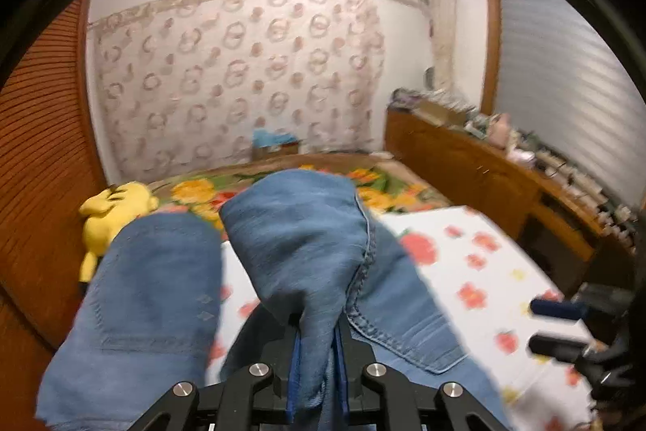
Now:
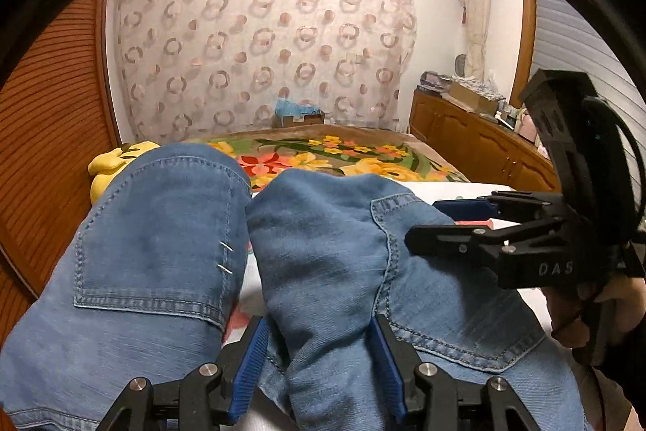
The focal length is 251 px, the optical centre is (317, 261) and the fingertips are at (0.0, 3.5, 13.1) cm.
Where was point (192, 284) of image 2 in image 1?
[183, 330]
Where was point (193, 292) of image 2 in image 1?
[184, 336]
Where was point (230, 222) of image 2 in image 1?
[206, 280]
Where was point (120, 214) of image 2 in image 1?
[123, 276]
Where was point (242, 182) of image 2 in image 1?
[214, 242]
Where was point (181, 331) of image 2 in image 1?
[178, 364]
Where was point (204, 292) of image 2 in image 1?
[192, 335]
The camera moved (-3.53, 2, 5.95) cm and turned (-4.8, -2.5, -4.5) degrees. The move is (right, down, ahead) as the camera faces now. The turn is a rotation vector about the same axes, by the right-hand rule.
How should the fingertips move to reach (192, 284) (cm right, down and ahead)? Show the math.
Match in image 1: (183, 330)
Lens distortion: too large to triangulate
Depth by eye ≈ 12.8 cm
Right of the camera ≈ -7.0 cm
Down from the camera ≈ 1.3 cm
From the fingertips = (right, down, depth) - fingertips = (-7.0, 1.3, 12.8) - (0.0, 3.5, 13.1) = (-7.0, -2.2, -0.3) cm
Between the fingers? no
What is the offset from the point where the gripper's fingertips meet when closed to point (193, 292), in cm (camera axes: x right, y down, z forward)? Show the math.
Match in image 1: (184, 336)
Lens distortion: too large to triangulate
Depth by eye ≈ 12.5 cm
Right of the camera ≈ -6.8 cm
Down from the camera ≈ 1.7 cm
From the fingertips = (right, down, depth) - fingertips = (-6.8, 1.7, 12.5) - (0.0, 3.5, 13.1) = (-6.8, -1.8, -0.6) cm
Between the fingers? no
